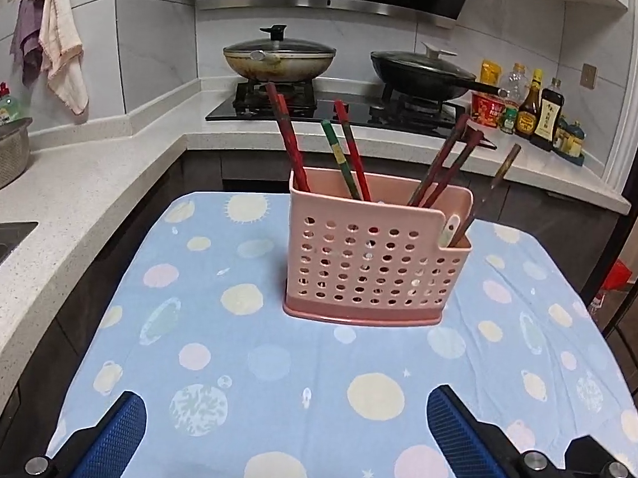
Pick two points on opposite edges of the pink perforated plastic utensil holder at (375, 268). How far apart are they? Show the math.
True size ≈ 15.8 cm
Edge pixels: (372, 325), (383, 175)
Size in the image = √((383 − 372)² + (325 − 175)²) = 150 px
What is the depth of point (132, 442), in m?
0.099
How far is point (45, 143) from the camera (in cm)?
68.2
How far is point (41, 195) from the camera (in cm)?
48.0
